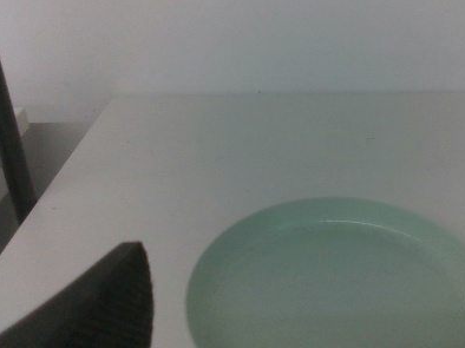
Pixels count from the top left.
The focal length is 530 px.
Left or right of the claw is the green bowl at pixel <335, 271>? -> right
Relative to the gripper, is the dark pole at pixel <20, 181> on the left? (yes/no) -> yes
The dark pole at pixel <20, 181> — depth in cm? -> 45.0
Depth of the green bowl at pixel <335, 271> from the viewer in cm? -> 36.4
